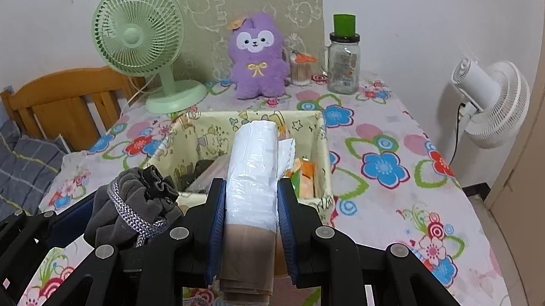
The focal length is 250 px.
> Tapping the green fan on its left edge sends it which way, away from the centre or toward the centre of the image?
toward the centre
> Turn the image a quarter turn counterclockwise. Which of the purple plush toy or the green fan would then be further right?
the purple plush toy
> If we cropped this photo down to only its right half, would the green fan still be in it?
no
